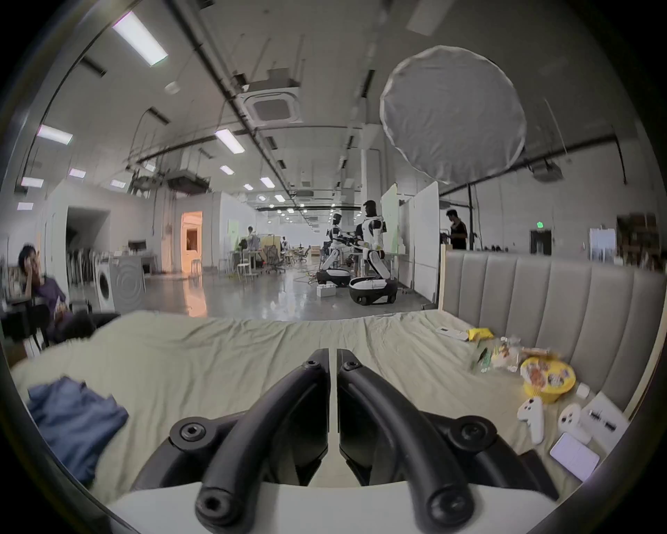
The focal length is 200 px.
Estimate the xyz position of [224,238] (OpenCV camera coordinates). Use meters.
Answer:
(-3.872, -1.020, 6.238)

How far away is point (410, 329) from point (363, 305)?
2016mm

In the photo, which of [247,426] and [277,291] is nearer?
[247,426]

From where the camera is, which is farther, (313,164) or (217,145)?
(313,164)

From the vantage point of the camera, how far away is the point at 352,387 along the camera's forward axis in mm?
74

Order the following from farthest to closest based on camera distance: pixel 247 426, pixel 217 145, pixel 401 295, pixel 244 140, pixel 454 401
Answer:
pixel 217 145, pixel 244 140, pixel 401 295, pixel 454 401, pixel 247 426

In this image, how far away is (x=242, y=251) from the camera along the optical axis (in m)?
5.61

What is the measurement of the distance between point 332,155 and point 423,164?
6522mm

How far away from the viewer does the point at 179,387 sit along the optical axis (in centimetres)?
36.9

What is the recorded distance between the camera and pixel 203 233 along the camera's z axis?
597.1 centimetres

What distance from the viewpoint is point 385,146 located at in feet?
18.64

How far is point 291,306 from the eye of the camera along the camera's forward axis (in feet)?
9.68

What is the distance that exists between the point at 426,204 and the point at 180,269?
7.78 m

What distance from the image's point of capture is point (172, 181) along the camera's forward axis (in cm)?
474.9

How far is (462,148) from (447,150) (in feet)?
0.31

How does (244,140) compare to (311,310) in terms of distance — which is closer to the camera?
(311,310)

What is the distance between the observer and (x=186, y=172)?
4.72 meters

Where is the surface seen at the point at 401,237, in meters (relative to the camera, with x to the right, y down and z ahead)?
(1.450, -0.640, 4.028)

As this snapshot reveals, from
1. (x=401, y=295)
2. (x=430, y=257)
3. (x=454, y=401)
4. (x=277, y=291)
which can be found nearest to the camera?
(x=454, y=401)

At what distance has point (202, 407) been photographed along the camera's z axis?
325 millimetres

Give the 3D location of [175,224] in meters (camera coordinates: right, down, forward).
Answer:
(-5.899, -1.611, 5.714)

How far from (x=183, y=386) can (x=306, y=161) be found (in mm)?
7977

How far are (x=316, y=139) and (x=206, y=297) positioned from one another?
5.90 m
